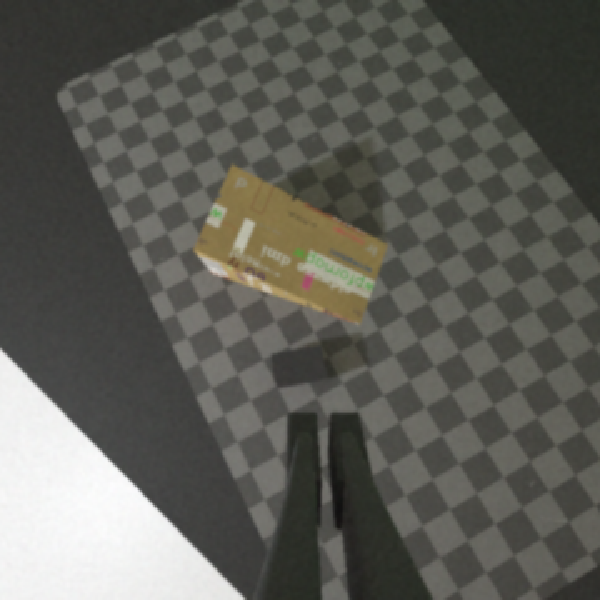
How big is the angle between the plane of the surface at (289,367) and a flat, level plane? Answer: ~0 degrees
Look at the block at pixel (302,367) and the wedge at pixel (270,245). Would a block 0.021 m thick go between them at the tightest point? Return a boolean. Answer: true
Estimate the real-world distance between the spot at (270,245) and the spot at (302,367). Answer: ~0.110 m
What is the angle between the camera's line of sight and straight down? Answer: ~15 degrees
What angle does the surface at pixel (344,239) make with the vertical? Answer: ~67 degrees
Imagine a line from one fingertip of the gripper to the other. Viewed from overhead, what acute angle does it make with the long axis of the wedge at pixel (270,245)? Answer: ~20 degrees
